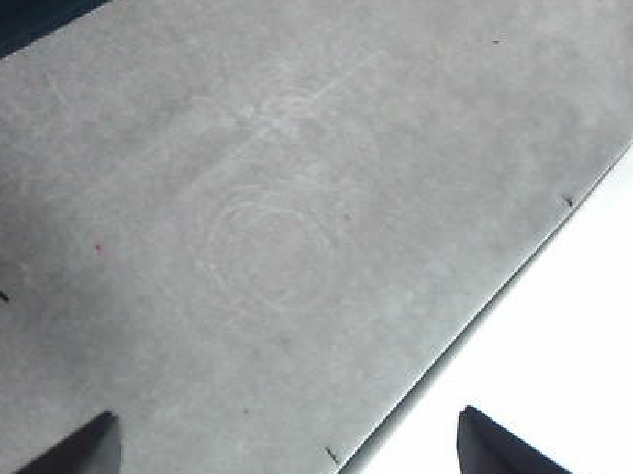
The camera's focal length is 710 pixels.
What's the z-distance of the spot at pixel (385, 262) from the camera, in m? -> Looks like 0.369 metres.
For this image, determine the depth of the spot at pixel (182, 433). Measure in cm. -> Maybe 30.0 centimetres.
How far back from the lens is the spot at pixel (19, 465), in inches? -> About 10.6 inches from the camera.
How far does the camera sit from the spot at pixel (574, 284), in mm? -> 421 millimetres or so.
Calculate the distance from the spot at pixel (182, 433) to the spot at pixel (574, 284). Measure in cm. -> About 24.6 centimetres.
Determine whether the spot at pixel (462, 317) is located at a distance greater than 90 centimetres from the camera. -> no
